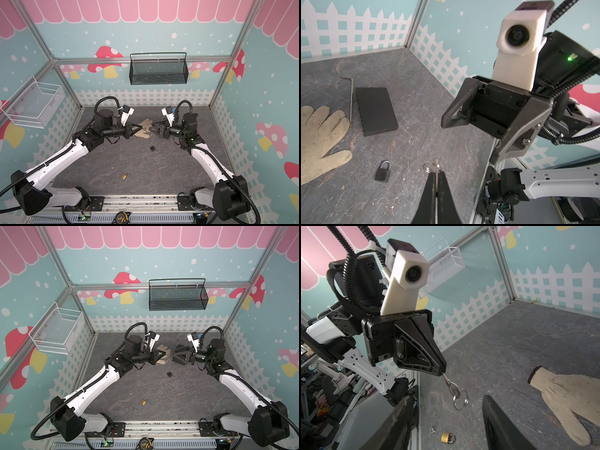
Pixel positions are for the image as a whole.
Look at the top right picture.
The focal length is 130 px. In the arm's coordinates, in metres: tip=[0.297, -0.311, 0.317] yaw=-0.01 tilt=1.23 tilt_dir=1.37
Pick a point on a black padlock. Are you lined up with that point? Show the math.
Black padlock: pixel (383, 172)
Where the gripper would land if lowered straight down: (434, 180)
Gap right in the picture ≈ 0.001 m
Gap up in the picture ≈ 0.078 m
Picture right, in the arm's axes = (cos(yaw), sin(yaw)) = (cos(-0.01), sin(-0.01)) = (1.000, -0.010)
Picture up, in the arm's axes = (-sin(yaw), cos(yaw)) = (0.010, 1.000)
Move = gap right * picture right + gap up * picture up = 0.001 * (1.000, -0.010) + 0.078 * (0.010, 1.000) = (0.002, 0.078) m
Target = tip + move = (0.297, -0.311) + (0.002, 0.078) = (0.299, -0.233) m
Distance to move = sqrt(0.002^2 + 0.078^2) = 0.078 m
Lined up (within 0.02 m)? 0.078 >= 0.02, so no
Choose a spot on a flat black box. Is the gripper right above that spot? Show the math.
Flat black box: pixel (375, 110)
Where the gripper would land if lowered straight down: (434, 180)
Gap right in the picture ≈ -0.070 m
Gap up in the picture ≈ 0.239 m
Picture right, in the arm's axes = (cos(yaw), sin(yaw)) = (cos(-0.01), sin(-0.01)) = (1.000, -0.010)
Picture up, in the arm's axes = (-sin(yaw), cos(yaw)) = (0.010, 1.000)
Move = gap right * picture right + gap up * picture up = -0.070 * (1.000, -0.010) + 0.239 * (0.010, 1.000) = (-0.068, 0.240) m
Target = tip + move = (0.297, -0.311) + (-0.068, 0.240) = (0.229, -0.071) m
Distance to move = sqrt((-0.068)^2 + 0.240^2) = 0.249 m
Lined up (within 0.02 m)? 0.249 >= 0.02, so no
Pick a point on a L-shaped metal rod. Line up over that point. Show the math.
L-shaped metal rod: pixel (351, 100)
Where the gripper would land if lowered straight down: (434, 180)
Gap right in the picture ≈ -0.148 m
Gap up in the picture ≈ 0.265 m
Picture right, in the arm's axes = (cos(yaw), sin(yaw)) = (cos(-0.01), sin(-0.01)) = (1.000, -0.010)
Picture up, in the arm's axes = (-sin(yaw), cos(yaw)) = (0.010, 1.000)
Move = gap right * picture right + gap up * picture up = -0.148 * (1.000, -0.010) + 0.265 * (0.010, 1.000) = (-0.145, 0.266) m
Target = tip + move = (0.297, -0.311) + (-0.145, 0.266) = (0.152, -0.045) m
Distance to move = sqrt((-0.145)^2 + 0.266^2) = 0.303 m
Lined up to begin with (within 0.02 m)? 0.303 >= 0.02, so no
